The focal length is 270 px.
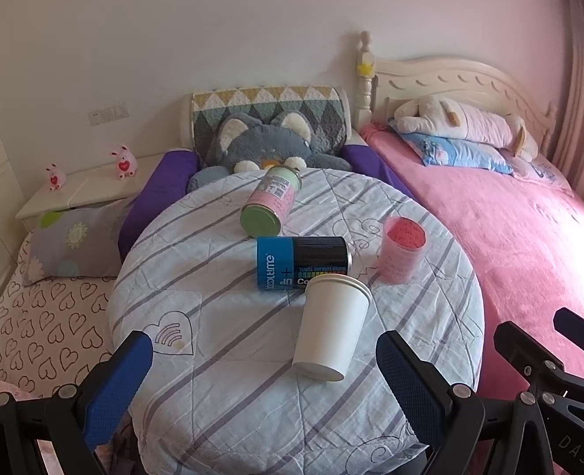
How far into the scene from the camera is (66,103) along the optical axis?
0.988m

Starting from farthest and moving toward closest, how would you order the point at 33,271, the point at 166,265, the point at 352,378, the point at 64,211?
the point at 64,211, the point at 33,271, the point at 166,265, the point at 352,378

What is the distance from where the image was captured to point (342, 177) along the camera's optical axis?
0.577m

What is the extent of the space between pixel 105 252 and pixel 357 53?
1.438 meters

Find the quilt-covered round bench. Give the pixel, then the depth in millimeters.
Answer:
(224,406), 224 millimeters

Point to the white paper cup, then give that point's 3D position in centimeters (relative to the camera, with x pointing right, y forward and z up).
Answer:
(330, 326), at (3.7, 24.8, -8.3)

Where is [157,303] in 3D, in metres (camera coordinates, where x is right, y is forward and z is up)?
(-0.171, 0.313, -0.084)

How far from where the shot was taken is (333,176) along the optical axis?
0.582 m

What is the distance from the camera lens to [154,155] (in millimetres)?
1298

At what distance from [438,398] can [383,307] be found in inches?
10.63

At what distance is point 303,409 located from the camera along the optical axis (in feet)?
0.742

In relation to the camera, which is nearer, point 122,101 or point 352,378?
point 352,378

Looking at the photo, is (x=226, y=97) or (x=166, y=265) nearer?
(x=166, y=265)

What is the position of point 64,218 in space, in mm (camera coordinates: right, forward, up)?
(-1012, 908, 106)

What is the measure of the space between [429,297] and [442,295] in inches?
0.95

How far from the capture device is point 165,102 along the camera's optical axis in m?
1.140

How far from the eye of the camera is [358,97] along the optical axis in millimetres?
1217

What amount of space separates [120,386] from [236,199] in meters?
0.454

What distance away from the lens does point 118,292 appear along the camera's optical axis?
32.6 centimetres
